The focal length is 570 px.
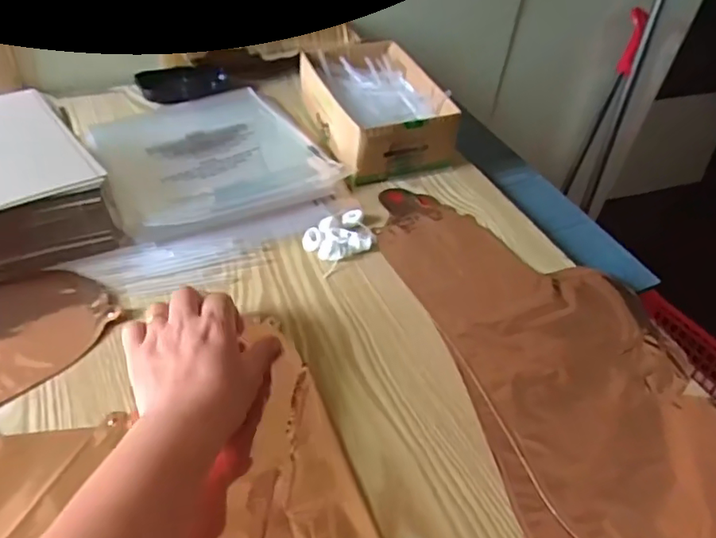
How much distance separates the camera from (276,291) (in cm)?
50.9

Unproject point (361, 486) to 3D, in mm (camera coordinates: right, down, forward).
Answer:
(2, 146, 383)

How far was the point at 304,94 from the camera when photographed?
2.379 feet

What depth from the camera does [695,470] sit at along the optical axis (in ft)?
1.34

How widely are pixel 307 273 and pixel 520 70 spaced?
3.239ft

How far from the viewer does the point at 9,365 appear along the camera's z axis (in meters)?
0.43

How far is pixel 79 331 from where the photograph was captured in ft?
1.51

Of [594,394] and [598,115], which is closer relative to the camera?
[594,394]

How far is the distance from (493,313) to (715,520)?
219mm

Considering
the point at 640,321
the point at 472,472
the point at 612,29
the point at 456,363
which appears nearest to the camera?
the point at 472,472

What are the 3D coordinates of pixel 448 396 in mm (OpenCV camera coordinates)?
(70, 99, 441)

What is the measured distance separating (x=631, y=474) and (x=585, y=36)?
3.309 feet

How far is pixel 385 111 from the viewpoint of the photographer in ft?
2.11

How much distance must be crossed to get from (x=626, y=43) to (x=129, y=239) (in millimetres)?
1004

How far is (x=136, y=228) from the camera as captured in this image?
54.3 centimetres

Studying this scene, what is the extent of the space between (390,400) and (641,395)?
0.19 m

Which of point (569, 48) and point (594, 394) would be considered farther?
point (569, 48)

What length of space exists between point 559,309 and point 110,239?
41.0 centimetres

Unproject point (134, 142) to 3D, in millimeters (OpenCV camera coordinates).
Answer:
(-249, -141, 642)

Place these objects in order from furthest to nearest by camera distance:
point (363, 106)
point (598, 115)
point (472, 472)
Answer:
point (598, 115) → point (363, 106) → point (472, 472)

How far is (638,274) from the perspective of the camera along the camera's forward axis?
576 millimetres

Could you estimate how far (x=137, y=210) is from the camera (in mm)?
555
